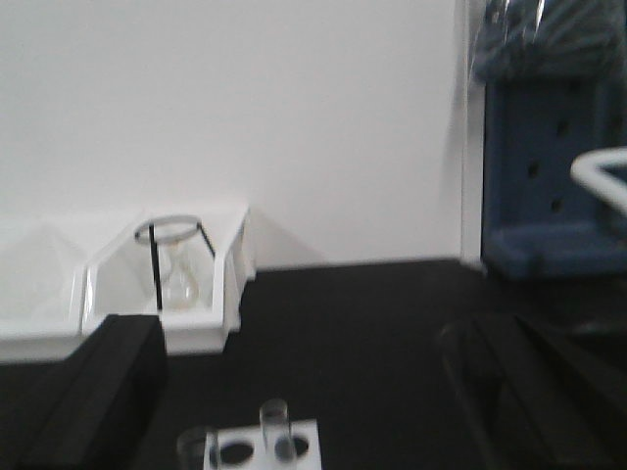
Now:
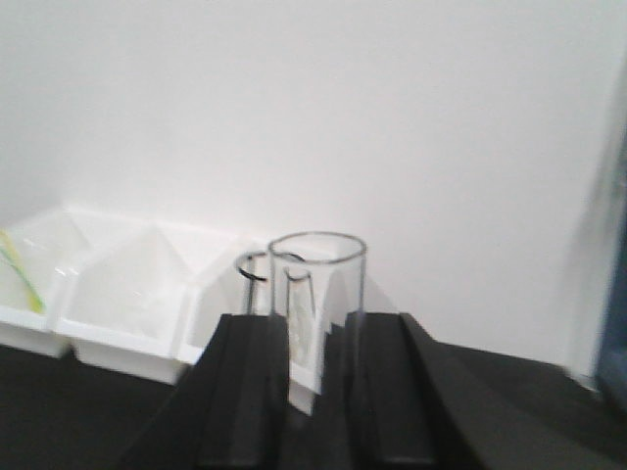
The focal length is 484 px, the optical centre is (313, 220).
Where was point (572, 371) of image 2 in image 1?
[463, 259]
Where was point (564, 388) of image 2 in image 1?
[460, 274]
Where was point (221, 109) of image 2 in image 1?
[80, 81]
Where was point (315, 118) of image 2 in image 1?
[181, 73]
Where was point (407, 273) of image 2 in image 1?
[305, 208]
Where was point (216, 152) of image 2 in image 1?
[86, 128]
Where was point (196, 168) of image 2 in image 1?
[69, 150]
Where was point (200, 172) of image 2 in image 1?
[74, 153]
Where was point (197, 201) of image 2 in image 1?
[79, 184]
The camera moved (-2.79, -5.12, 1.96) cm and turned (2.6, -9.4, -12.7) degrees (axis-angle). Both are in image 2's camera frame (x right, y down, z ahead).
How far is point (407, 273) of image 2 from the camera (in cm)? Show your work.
Same point in image 1: (305, 208)
Lens distortion: small
Without the rotation = (305, 208) rotated by (-2.6, 9.4, 12.7) degrees = (385, 237)
Parallax in y = 237 − 273 = -36 px
Pixels from centre = 237 − 220 = 17 px
Depth = (focal length × move down − pixels from centre × move ahead) / parallax = (484 × (-5.12) − 17 × 1.96) / (-36) = (-2478.08 − 33.32) / (-36) = -2511.4 / (-36) = 69.8 cm
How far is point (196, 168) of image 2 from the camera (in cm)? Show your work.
Same point in image 1: (69, 150)
Lens distortion: small
Without the rotation = (69, 150) rotated by (-2.6, 9.4, 12.7) degrees = (180, 136)
Parallax in y = 136 − 168 = -32 px
Pixels from centre = 136 − 220 = -84 px
Depth = (focal length × move down − pixels from centre × move ahead) / parallax = (484 × (-5.12) − (-84) × 1.96) / (-32) = (-2478.08 − (-164.64)) / (-32) = -2313.44 / (-32) = 72.3 cm
